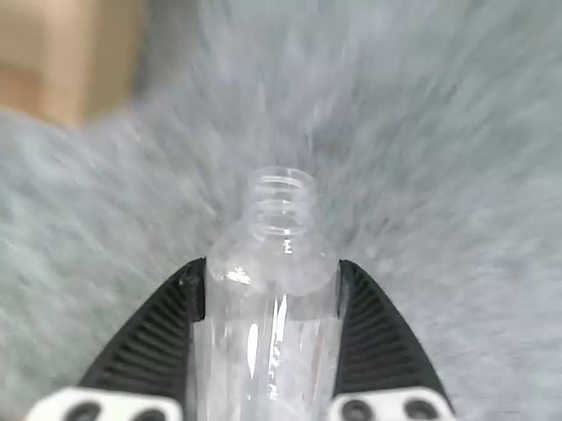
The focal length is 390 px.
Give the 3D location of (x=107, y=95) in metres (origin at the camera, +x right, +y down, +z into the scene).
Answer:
(-0.067, -0.043, 0.146)

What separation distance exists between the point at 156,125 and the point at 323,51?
0.246 feet

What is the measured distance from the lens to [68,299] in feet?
0.654

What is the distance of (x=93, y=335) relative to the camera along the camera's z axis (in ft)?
0.680

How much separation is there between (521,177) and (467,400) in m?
0.137

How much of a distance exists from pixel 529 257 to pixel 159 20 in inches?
7.78

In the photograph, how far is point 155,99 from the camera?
162 mm

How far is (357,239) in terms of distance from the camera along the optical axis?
0.190m

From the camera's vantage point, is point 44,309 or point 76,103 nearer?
point 76,103

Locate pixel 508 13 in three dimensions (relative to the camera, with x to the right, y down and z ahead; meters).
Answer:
(0.083, -0.075, 0.150)

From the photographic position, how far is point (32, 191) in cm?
17.8

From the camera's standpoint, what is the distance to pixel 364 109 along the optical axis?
0.540 feet

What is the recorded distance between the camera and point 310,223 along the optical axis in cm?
18.0

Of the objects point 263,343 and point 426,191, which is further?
point 426,191

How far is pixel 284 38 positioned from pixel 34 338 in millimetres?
194

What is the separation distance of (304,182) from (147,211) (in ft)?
0.239

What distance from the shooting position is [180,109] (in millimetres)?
164

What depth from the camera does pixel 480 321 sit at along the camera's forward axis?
211mm

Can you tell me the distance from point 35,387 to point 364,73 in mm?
237

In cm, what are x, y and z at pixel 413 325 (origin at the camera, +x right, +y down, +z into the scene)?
(6.6, 6.1, 21.1)
